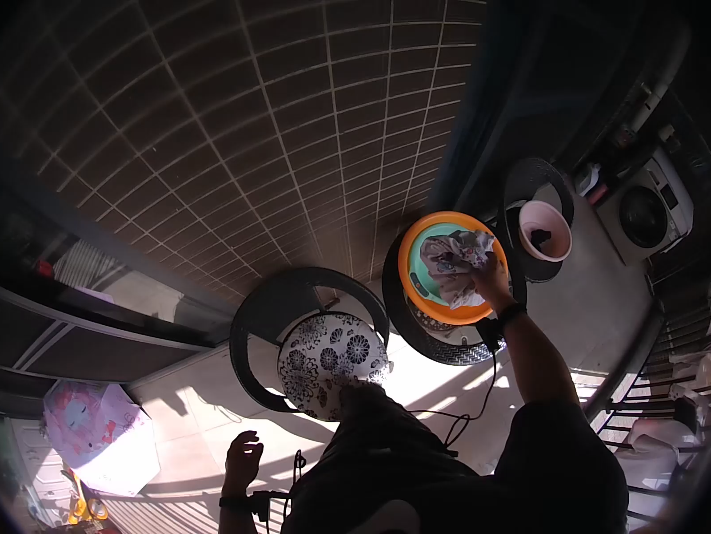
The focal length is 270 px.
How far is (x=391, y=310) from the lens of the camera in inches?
34.79

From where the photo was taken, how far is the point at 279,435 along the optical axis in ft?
3.804

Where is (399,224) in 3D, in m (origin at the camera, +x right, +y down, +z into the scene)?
(0.156, -0.152, 0.955)

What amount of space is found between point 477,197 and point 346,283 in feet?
2.209

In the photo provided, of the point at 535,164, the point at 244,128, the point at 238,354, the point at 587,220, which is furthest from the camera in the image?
the point at 587,220

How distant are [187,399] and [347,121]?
5.368ft

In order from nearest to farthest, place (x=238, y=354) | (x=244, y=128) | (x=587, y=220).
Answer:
(x=244, y=128), (x=238, y=354), (x=587, y=220)

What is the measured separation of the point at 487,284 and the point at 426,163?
35.1 centimetres

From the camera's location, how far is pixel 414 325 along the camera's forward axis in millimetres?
845

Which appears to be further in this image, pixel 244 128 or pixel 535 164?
pixel 535 164

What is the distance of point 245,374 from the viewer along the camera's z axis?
79.8cm

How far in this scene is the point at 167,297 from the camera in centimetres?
133.4

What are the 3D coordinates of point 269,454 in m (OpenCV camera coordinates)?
(-0.429, 0.958, 1.094)

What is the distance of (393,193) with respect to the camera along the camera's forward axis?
73.1 centimetres

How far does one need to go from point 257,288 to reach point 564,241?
1336 millimetres

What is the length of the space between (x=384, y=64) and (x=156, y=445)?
2078 mm

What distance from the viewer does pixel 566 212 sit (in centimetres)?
102.5

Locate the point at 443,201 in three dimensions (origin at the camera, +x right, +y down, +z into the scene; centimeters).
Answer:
(36.9, -27.4, 108.2)

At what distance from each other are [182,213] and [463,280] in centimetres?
59.6

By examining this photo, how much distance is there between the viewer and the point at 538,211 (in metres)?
1.045

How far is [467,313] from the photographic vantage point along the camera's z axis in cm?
75.0
